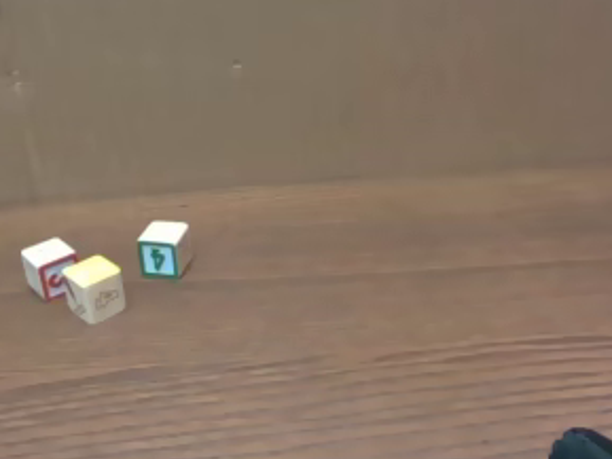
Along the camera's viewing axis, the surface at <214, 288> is 48 centimetres out.
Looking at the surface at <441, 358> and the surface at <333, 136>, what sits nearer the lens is the surface at <441, 358>.
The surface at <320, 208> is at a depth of 59 centimetres.
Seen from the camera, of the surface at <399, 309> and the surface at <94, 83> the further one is the surface at <94, 83>.
